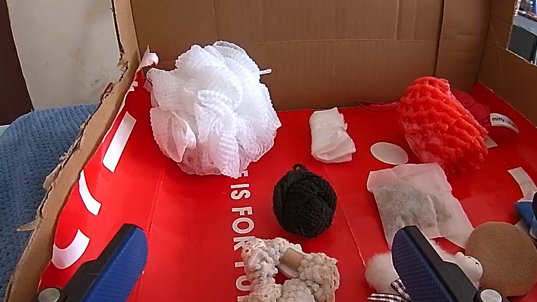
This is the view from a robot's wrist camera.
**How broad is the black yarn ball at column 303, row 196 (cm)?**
It measures about 3.6 cm.

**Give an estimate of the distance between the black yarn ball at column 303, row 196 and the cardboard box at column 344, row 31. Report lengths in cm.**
Best guess: 16.3 cm.

